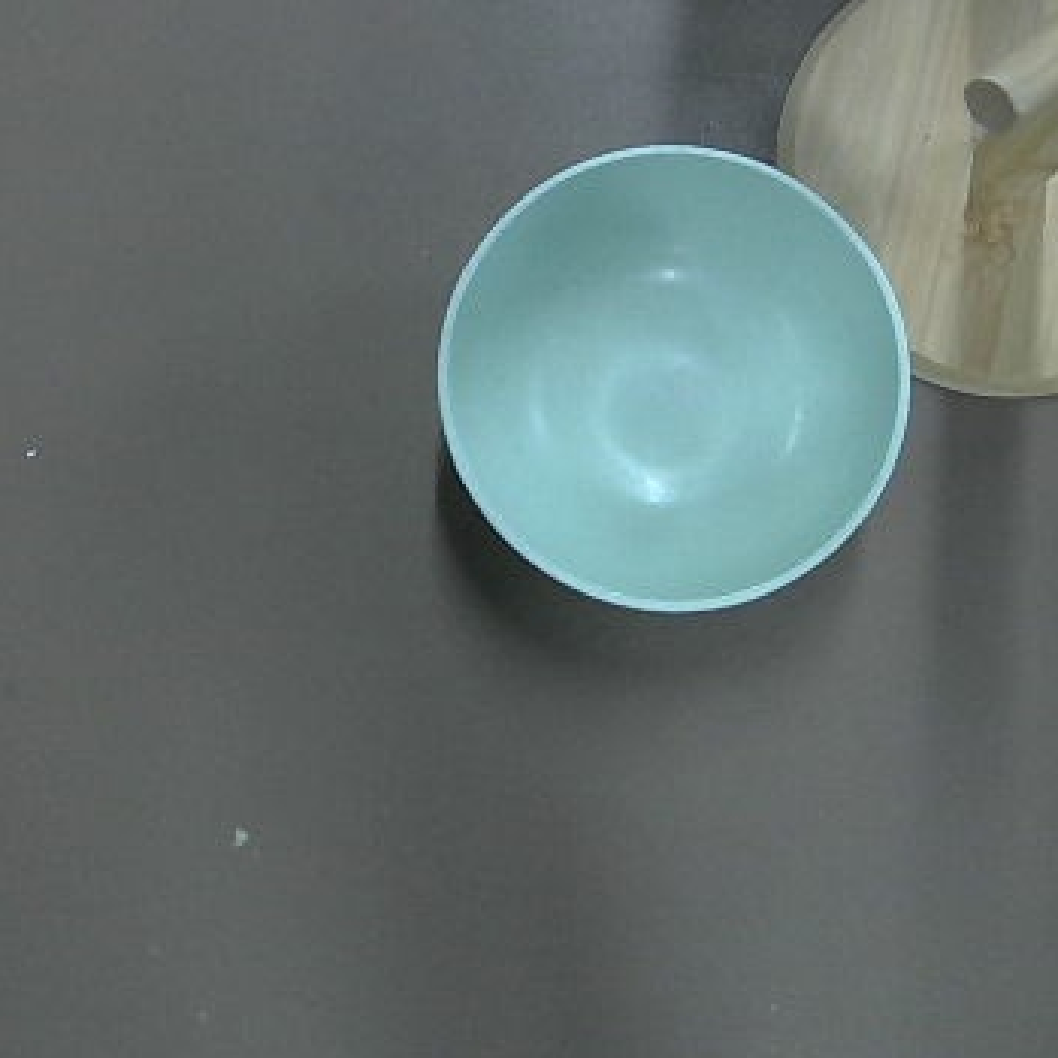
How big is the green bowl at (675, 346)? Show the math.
True size ≈ 13.3 cm
Edge pixels: (439, 379), (908, 379)
Apparent size = 908 - 439 = 469 px
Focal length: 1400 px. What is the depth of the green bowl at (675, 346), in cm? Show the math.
Depth = focal length * true size / apparent size = 1400 * 13.3 / 469 = 39.7 cm
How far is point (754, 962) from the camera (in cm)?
42.2
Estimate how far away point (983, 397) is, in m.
0.452
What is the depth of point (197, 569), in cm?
44.2
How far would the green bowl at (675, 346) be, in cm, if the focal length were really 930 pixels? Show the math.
Depth = focal length * true size / apparent size = 930 * 13.3 / 469 = 26.4 cm
